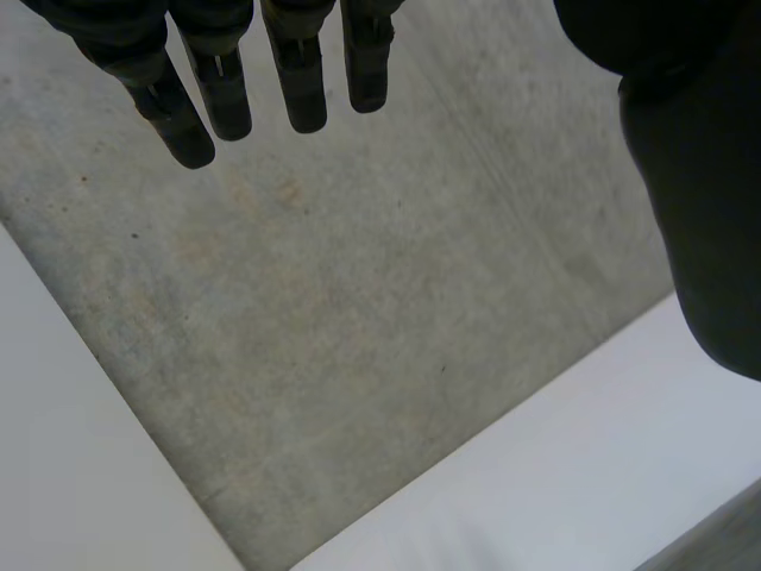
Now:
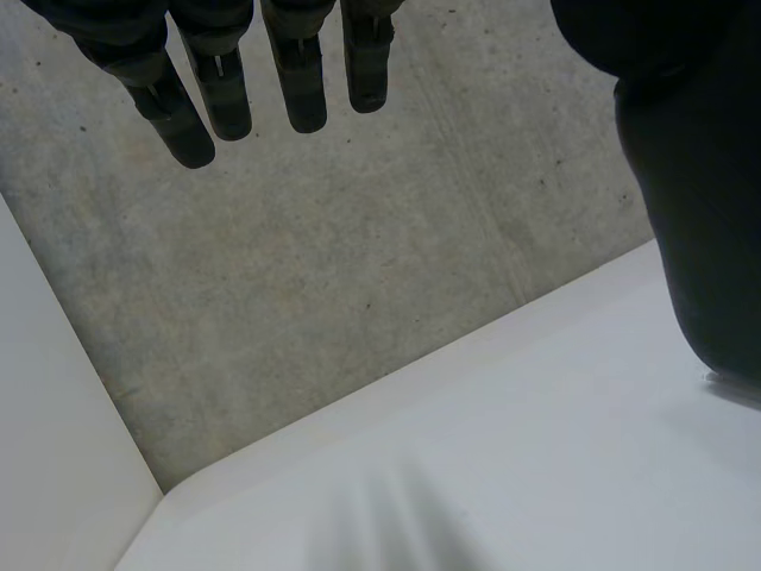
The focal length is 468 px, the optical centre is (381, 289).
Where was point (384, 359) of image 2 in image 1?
[467, 421]
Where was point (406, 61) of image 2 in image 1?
[444, 113]
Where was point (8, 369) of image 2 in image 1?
[107, 508]
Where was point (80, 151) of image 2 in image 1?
[134, 258]
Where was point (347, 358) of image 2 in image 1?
[429, 426]
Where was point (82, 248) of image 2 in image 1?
[149, 354]
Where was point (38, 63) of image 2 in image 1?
[84, 179]
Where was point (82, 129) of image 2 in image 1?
[134, 236]
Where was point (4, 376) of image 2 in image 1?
[105, 518]
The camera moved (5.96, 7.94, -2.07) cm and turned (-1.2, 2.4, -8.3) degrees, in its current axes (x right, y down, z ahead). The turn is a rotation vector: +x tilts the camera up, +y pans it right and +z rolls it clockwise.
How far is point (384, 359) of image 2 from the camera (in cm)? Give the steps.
Match in image 1: (467, 421)
Lens distortion: small
Corrected for the turn = (467, 421) rotated by (1.2, -2.4, 8.3) degrees = (428, 419)
Disparity in y = 419 - 359 = 60 px
Pixels from centre = 419 - 289 = 130 px
Depth = (focal length * move down - pixels from centre * move ahead) / disparity = (468 * 7.94 - 130 * (-2.07)) / 60 = (3715.92 - (-269.1)) / 60 = 3985.02 / 60 = 66.4 cm
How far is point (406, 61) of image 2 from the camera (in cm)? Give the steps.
Match in image 1: (444, 113)
Lens distortion: small
Corrected for the turn = (444, 113) rotated by (1.2, -2.4, 8.3) degrees = (450, 112)
Disparity in y = 112 - 61 = 51 px
Pixels from centre = 112 - 289 = -177 px
Depth = (focal length * move down - pixels from centre * move ahead) / disparity = (468 * 7.94 - (-177) * (-2.07)) / 51 = (3715.92 - 366.39) / 51 = 3349.53 / 51 = 65.7 cm
